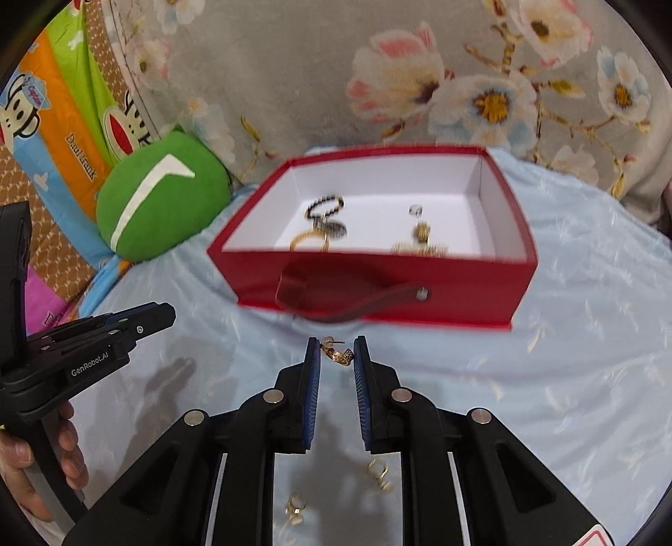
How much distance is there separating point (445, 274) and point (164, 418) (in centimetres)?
31.4

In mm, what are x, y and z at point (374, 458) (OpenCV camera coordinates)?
(28, 134, 164)

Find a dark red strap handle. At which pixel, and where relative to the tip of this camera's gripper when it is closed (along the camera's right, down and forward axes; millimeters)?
(378, 289), offset (34, -30, 95)

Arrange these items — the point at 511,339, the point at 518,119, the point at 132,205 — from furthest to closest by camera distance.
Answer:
1. the point at 132,205
2. the point at 518,119
3. the point at 511,339

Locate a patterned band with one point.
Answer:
(337, 354)

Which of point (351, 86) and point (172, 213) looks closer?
point (351, 86)

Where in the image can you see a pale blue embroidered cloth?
(588, 336)

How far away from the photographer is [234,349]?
264 mm

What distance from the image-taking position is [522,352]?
0.197 metres

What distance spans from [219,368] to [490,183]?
40.6cm

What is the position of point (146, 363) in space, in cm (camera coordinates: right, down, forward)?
(-25.9, 10.9, 27.0)

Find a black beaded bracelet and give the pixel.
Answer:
(324, 206)

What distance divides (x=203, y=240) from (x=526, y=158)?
0.672 meters

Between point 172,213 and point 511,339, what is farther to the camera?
point 172,213

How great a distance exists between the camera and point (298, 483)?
6.15 inches

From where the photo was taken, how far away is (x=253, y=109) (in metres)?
0.420

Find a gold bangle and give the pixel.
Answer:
(308,241)

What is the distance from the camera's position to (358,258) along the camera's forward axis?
0.203 meters

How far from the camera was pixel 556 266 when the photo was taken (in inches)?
10.11

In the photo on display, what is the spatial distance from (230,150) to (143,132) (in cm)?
28.2

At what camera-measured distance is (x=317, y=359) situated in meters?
0.108

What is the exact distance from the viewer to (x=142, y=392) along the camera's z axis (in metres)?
0.235

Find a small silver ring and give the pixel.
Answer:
(416,208)
